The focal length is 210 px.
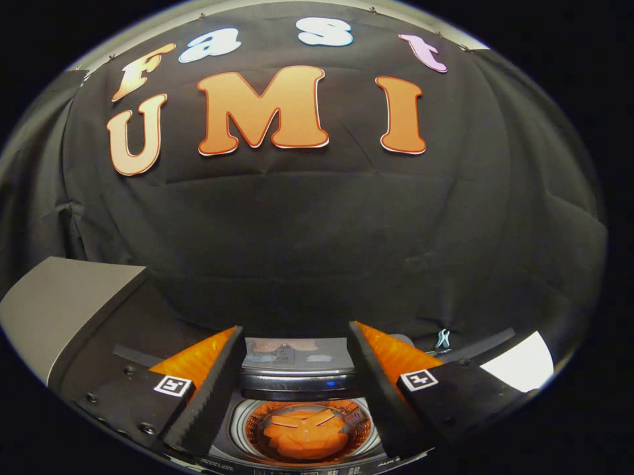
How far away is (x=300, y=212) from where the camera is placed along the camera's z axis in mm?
648

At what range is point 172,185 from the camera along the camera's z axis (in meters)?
0.558

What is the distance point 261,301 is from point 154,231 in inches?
20.60

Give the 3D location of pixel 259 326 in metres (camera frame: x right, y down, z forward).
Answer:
(-0.250, 0.461, 0.849)

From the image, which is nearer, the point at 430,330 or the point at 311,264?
the point at 311,264

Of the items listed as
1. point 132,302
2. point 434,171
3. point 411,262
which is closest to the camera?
point 132,302

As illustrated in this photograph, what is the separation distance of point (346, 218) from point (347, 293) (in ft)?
1.122

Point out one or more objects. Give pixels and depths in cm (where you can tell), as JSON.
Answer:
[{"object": "grey slanted panel", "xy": [57, 309]}, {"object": "black cloth wall", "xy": [327, 231], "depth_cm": 68.3}, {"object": "raised lid", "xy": [298, 356]}, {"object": "washing machine", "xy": [298, 422]}]

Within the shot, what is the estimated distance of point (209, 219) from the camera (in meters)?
0.626

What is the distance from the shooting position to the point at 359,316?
86.7 centimetres

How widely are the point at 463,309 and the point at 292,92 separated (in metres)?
1.418

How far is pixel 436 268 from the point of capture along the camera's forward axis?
0.800 meters

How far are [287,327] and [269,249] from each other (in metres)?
0.448

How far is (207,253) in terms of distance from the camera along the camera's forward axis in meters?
0.676

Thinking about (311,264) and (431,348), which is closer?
(311,264)

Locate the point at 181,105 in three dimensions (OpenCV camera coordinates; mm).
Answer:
(-414, -496, 437)

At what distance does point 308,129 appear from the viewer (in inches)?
21.20

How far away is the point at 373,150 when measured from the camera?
58.5 centimetres
